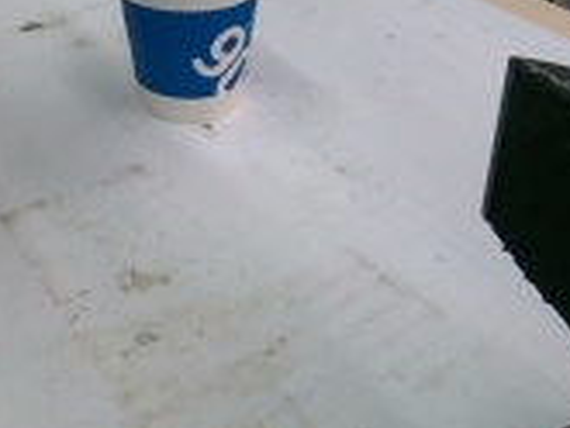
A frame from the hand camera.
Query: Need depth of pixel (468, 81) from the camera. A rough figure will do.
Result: 45 centimeters
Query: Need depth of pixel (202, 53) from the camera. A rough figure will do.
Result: 37 centimeters
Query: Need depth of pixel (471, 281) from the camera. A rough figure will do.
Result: 32 centimeters
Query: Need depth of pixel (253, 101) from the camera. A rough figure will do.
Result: 42 centimeters
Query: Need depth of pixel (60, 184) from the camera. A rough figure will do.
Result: 35 centimeters
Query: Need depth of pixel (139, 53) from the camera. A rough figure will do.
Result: 38 centimeters
